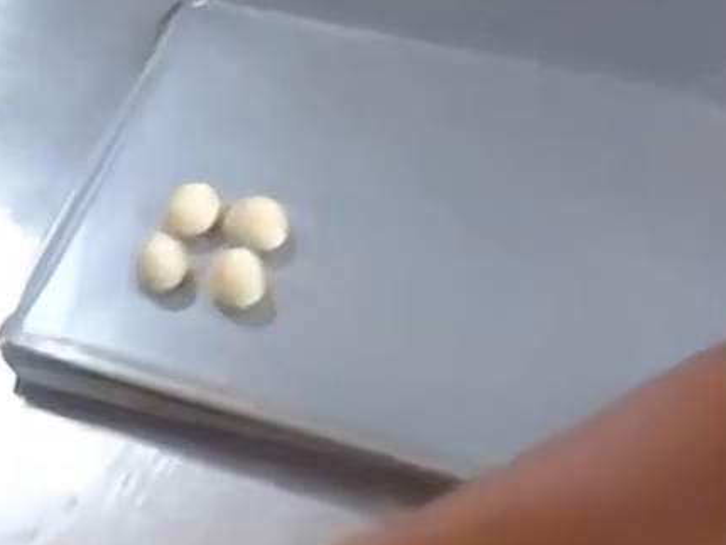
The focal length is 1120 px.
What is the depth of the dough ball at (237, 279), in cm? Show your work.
Opposite edges: (237, 247), (237, 312)
Actual size ≈ 4.2 cm
Size in pixels = 312 - 247 = 65 px
Distance = focal length × actual size / size in pixels = 1120 × 4.2 / 65 = 72.4 cm
